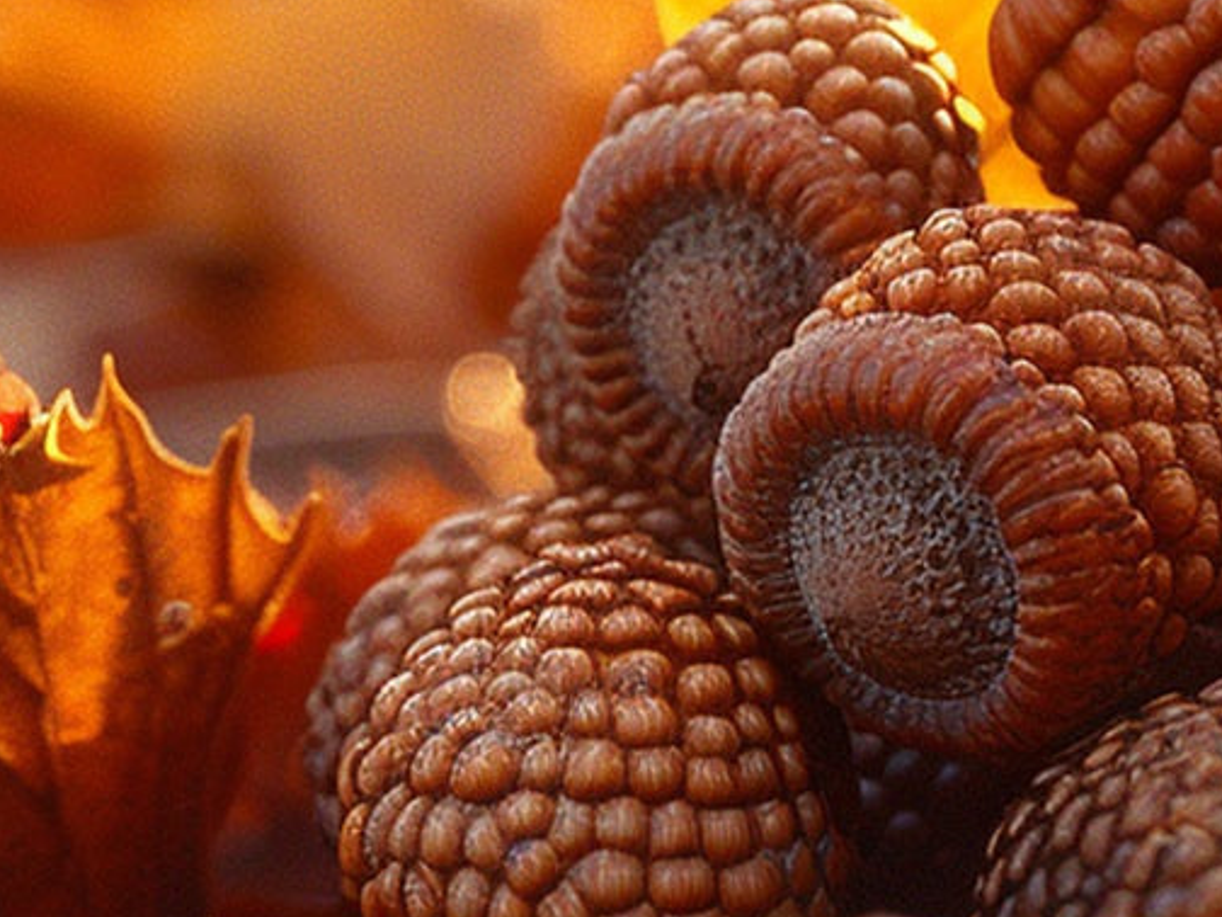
How far is the small acorn located at (x=992, y=481) to the orange leaf located at (x=35, y=743)? Round it.

5cm.

What depth does the camera see the small acorn located at (x=992, y=481) at? Round it.

17cm.

How far apart, point to point, are the surface at (x=435, y=782) and the surface at (x=971, y=437)? Round it.

3cm.

Is the surface at (x=1021, y=430) set back farther from the camera than the surface at (x=103, y=758)? (Y/N)

N.

Roughly how far is the surface at (x=1021, y=430) from the surface at (x=103, y=758) in the actual scene? Round it.

5cm.

Tell me if the orange leaf located at (x=35, y=743) is nearer to the camera than 40cm. (Y/N)

Y.

how far away is the surface at (x=435, y=782) from the camera in this shot
Round it.

18cm.

